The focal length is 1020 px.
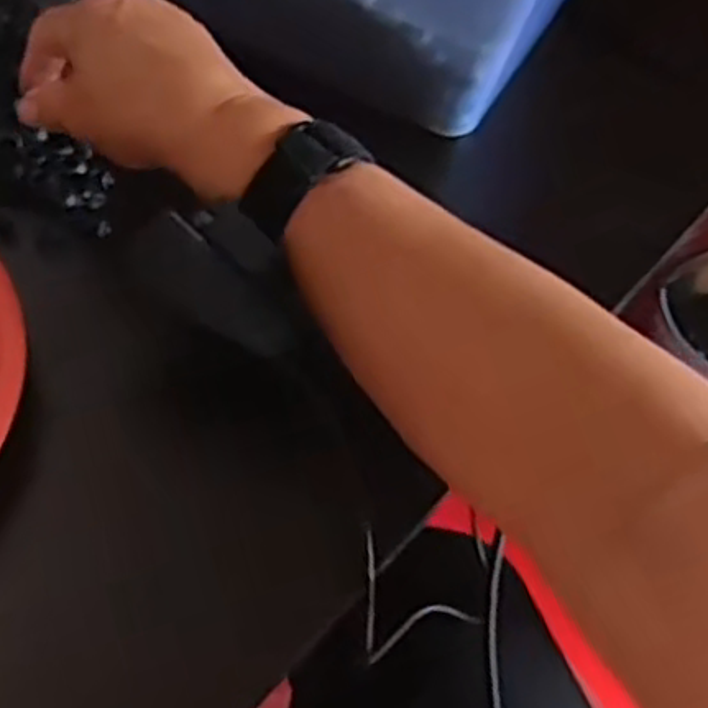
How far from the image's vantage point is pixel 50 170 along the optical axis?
0.458 metres

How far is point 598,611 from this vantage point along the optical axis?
323 mm

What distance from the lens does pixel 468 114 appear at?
512mm

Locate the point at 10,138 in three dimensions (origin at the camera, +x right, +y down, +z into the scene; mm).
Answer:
(-164, -103, 465)

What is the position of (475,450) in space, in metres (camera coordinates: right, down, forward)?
(0.038, 0.031, 0.344)

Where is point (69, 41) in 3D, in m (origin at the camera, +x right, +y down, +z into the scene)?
(-0.125, -0.138, 0.427)

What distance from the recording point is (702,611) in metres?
0.294

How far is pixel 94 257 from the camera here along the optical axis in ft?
1.477

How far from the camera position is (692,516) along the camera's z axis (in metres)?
0.300

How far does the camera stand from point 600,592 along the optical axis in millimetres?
322

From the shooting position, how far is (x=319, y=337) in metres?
0.386

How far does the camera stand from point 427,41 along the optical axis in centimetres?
48.6
